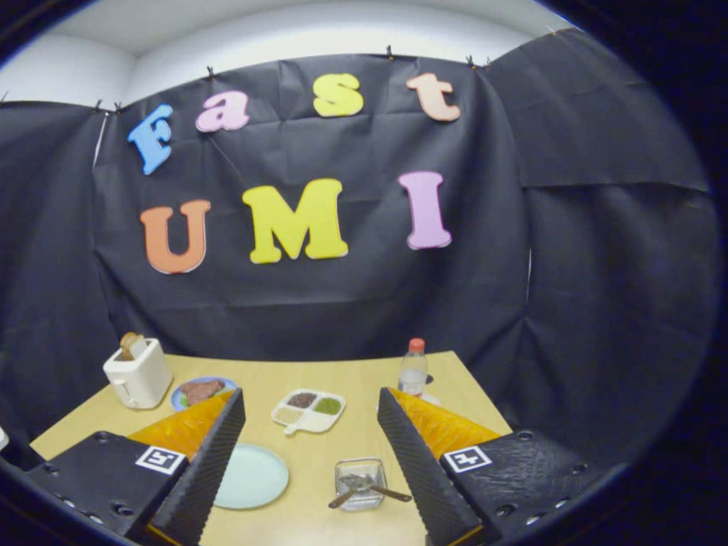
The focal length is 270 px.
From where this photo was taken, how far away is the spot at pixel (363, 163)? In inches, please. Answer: Roughly 36.2 inches from the viewpoint.
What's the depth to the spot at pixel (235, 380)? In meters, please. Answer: Looks like 0.706 meters.
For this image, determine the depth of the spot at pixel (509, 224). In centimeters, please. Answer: About 93.0 centimeters from the camera.
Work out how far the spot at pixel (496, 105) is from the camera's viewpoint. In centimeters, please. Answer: 83.4 centimeters from the camera.
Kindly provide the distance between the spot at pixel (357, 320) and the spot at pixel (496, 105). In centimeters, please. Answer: Roughly 117.6 centimeters in a straight line.
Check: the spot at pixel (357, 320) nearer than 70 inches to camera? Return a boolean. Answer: True
